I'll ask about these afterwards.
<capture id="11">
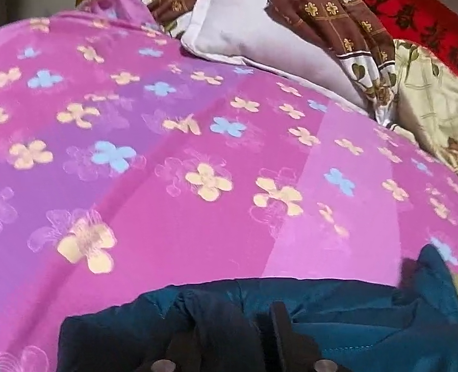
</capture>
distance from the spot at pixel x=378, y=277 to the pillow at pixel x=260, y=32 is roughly 446 mm
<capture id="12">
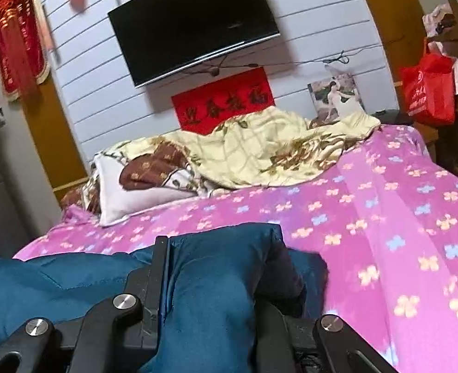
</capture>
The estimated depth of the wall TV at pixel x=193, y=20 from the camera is 1096 mm.
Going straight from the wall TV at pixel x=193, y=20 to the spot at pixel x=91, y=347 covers 1295 mm.
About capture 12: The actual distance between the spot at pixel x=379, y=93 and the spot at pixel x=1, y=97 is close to 2286 mm.
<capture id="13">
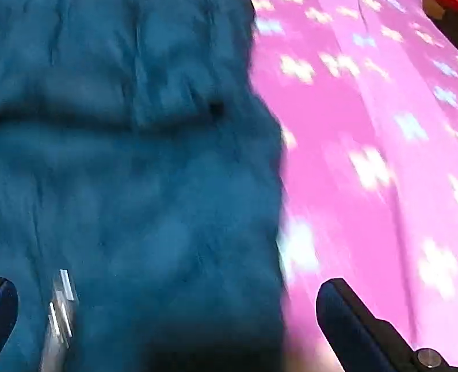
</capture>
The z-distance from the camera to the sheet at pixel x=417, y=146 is 294 mm.
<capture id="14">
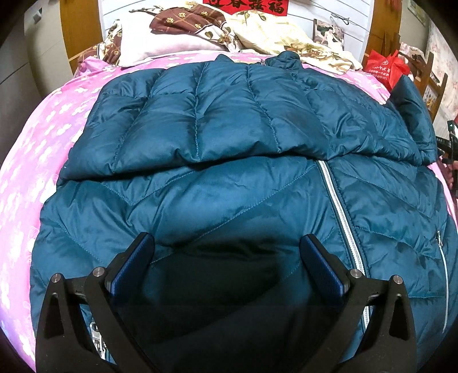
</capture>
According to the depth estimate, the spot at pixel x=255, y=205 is 108 mm from the camera.
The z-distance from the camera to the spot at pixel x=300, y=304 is 75 mm.
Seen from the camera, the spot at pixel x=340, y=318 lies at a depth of 38 mm.
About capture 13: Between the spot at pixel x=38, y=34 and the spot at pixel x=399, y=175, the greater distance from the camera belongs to the spot at pixel x=399, y=175.
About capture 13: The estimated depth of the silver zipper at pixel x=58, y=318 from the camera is 139 mm.
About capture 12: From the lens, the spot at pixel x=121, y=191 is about 1034 mm away.
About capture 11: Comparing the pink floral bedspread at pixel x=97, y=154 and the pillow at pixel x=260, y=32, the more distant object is the pillow.
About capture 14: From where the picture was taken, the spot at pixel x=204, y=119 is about 136 mm away.
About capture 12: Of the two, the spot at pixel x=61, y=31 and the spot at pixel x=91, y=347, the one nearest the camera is the spot at pixel x=91, y=347.
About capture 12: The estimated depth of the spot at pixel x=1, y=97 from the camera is 1406 mm.
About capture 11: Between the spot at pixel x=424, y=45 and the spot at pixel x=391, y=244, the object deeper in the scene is the spot at pixel x=424, y=45.
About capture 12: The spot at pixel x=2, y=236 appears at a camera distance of 1265 mm.
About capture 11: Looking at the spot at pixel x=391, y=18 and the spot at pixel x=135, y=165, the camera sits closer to the spot at pixel x=135, y=165.
